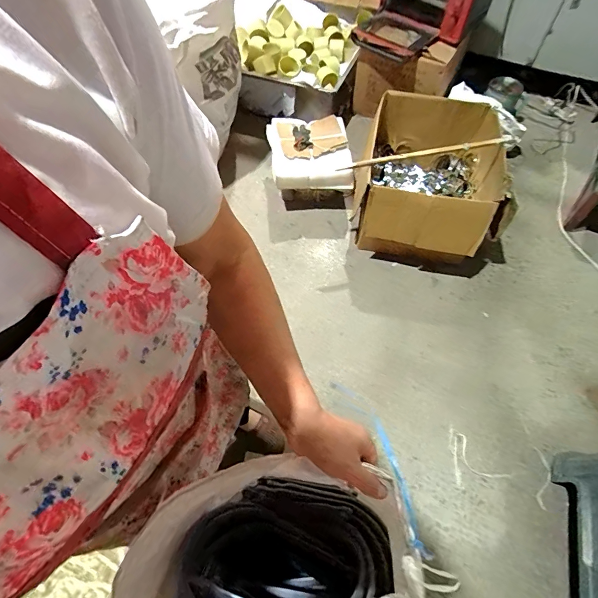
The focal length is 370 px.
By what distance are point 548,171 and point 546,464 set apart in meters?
1.410

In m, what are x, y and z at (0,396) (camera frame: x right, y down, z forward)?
(-0.119, 0.039, 0.147)

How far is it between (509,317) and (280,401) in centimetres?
133.2

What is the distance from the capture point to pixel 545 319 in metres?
1.419

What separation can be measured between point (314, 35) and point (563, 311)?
2.120 m

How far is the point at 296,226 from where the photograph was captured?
1.729 meters

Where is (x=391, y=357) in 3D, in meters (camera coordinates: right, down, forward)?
(0.337, 0.215, 1.348)

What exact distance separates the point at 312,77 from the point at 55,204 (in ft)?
6.616

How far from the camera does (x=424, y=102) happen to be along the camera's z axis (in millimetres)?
1642

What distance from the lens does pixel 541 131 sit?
2003mm

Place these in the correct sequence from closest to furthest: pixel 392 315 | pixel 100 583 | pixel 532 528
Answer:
pixel 100 583, pixel 532 528, pixel 392 315

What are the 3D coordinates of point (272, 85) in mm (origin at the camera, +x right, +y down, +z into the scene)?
(-143, -1129, 1957)

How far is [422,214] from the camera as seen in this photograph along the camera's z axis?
52.32 inches

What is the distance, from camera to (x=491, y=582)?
101.1 cm

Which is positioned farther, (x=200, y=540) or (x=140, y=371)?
(x=200, y=540)

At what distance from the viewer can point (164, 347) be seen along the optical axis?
0.221 m

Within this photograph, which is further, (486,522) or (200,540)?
(486,522)

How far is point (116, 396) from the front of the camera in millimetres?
204

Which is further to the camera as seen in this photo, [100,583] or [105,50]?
[100,583]

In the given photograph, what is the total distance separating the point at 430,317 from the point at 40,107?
145.5 centimetres

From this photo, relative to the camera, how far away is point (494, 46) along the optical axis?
6.670ft

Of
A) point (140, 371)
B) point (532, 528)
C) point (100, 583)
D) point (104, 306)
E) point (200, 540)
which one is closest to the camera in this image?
point (104, 306)

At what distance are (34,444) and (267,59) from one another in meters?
2.326
